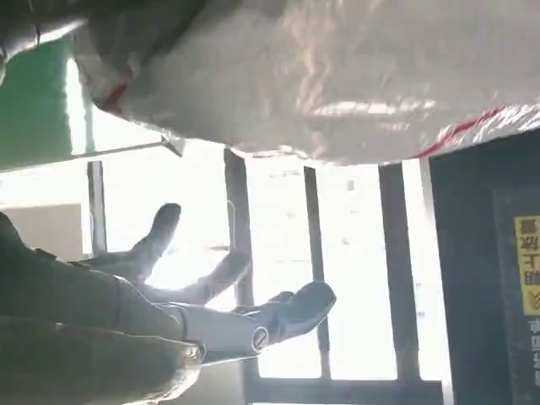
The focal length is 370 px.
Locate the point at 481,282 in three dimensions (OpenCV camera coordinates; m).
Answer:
(0.219, 0.083, 0.400)

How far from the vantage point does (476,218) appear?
407mm

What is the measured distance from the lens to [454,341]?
1.321ft

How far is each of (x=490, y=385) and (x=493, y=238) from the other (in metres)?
0.15

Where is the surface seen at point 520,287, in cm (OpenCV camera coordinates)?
(25.3, 8.6, 39.2)

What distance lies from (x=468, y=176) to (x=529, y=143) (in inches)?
2.50

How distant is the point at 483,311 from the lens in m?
0.40

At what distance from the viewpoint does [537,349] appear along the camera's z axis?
1.266 feet

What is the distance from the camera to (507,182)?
0.40 m

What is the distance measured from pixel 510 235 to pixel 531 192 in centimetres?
4.8

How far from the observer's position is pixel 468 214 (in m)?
0.41

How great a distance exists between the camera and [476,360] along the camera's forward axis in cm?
39.6

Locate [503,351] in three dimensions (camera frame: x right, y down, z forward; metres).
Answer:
(0.237, 0.152, 0.392)

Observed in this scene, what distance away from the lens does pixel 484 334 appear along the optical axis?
396 millimetres

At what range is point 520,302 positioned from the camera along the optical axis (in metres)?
0.39

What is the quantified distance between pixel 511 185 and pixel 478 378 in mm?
203
